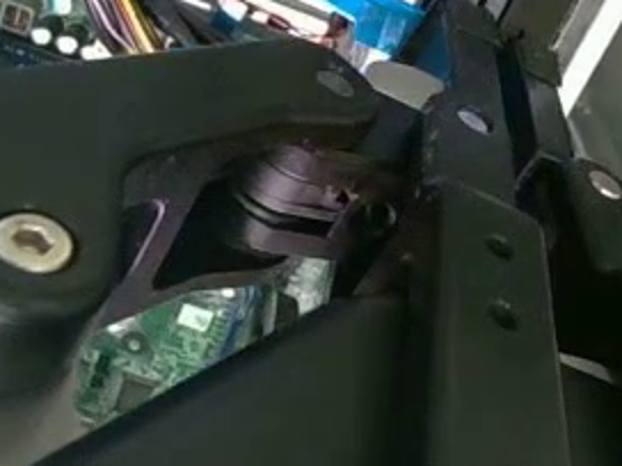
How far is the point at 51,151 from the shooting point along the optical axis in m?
0.08

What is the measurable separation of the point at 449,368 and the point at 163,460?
0.02 meters

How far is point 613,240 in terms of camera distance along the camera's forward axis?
11.0 cm

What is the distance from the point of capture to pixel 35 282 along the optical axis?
7.0cm

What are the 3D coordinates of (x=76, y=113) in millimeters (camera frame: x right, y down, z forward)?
(-21, -11, 86)

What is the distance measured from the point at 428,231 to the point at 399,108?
0.110 ft

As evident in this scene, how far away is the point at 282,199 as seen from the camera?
4.31 inches

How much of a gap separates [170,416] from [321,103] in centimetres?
4.8

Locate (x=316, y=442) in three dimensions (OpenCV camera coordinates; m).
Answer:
(0.001, 0.016, 0.073)

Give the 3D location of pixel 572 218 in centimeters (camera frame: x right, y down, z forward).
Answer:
(3.4, -0.2, 11.4)

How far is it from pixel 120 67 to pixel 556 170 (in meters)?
0.06

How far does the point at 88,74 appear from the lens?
91 mm

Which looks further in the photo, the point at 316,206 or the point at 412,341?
the point at 316,206

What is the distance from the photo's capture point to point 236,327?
0.40 metres

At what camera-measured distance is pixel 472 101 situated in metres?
0.12

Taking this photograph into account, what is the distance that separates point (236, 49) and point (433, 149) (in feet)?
0.09

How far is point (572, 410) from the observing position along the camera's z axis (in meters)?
0.09

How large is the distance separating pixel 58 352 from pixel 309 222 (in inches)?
1.76

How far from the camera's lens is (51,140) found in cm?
8.2

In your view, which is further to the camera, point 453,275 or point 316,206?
point 316,206
